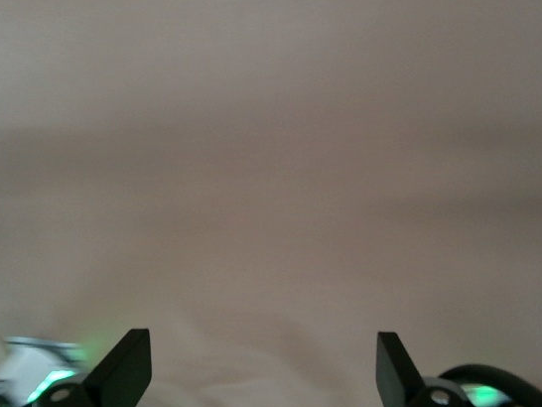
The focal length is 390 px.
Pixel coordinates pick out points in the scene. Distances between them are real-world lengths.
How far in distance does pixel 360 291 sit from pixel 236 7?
47.2 centimetres

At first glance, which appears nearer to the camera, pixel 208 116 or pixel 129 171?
pixel 208 116

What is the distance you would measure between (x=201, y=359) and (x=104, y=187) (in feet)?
1.311

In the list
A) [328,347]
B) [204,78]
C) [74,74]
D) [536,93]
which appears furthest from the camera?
[328,347]

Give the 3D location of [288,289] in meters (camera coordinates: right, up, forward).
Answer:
(0.031, -0.150, 0.675)

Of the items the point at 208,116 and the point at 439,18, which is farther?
the point at 208,116

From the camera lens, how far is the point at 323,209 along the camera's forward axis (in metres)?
0.598

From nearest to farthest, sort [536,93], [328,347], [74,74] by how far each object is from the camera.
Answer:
[536,93]
[74,74]
[328,347]

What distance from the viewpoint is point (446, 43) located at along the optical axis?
1.511 ft

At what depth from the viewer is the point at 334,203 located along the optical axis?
588 millimetres

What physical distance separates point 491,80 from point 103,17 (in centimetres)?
55.3

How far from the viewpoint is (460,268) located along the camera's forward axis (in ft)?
1.868

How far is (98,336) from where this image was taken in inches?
34.24

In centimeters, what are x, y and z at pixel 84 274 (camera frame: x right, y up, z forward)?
(-38.0, -14.5, 80.5)

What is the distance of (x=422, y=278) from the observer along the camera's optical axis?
23.38 inches

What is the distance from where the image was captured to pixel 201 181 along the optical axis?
641 millimetres

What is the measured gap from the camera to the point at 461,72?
1.536 feet

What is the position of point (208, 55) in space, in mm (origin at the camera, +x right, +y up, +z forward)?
(-89, 214, 556)

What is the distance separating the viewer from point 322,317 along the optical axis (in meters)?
0.678

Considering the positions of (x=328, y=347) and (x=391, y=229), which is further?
(x=328, y=347)

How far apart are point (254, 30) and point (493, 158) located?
0.368 m

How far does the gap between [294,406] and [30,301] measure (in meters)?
0.629

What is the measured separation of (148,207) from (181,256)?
0.347 feet
